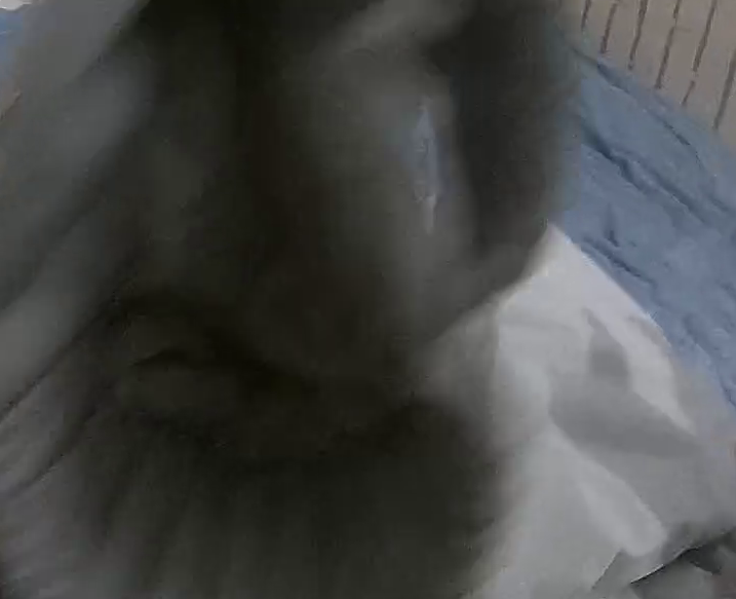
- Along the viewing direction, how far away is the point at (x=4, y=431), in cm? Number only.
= 6.8
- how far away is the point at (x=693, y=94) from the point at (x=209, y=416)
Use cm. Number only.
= 128.6
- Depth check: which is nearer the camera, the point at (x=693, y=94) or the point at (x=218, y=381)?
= point at (x=218, y=381)
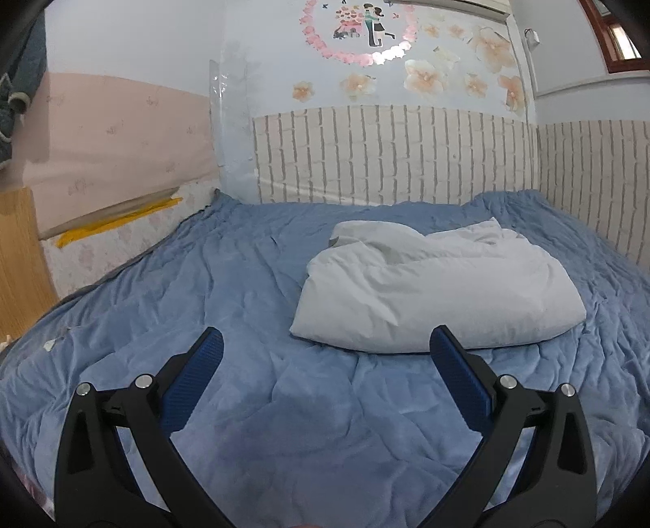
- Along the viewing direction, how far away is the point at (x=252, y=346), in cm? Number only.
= 36.9
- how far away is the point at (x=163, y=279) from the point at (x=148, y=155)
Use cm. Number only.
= 70.3
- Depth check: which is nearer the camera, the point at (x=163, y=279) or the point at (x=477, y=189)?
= point at (x=163, y=279)
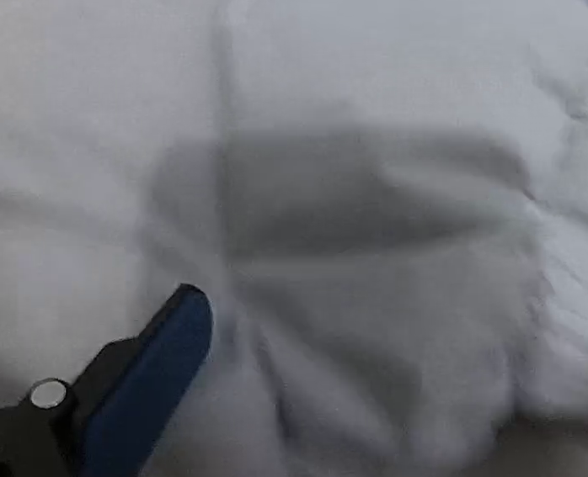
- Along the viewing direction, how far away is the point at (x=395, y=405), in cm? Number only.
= 11.1
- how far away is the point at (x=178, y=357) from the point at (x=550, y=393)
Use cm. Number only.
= 7.8
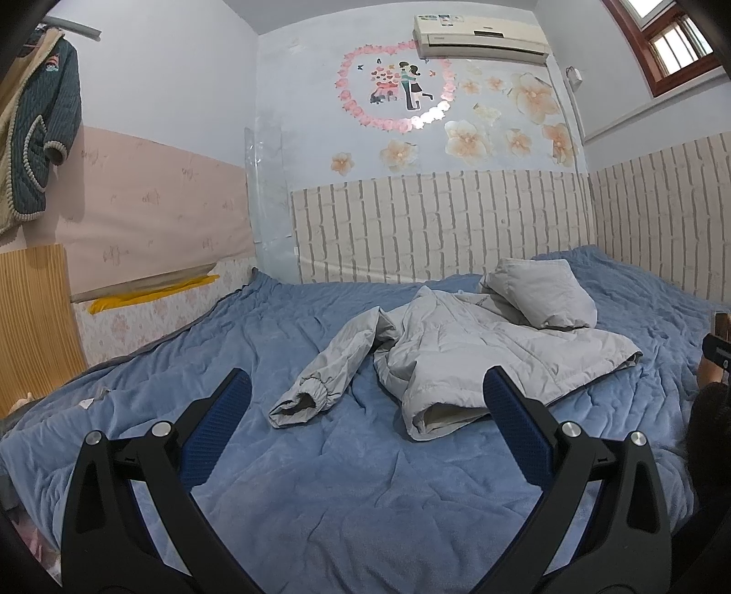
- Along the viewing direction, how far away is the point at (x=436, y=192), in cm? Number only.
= 149.7
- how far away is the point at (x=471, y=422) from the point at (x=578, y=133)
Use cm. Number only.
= 192.0
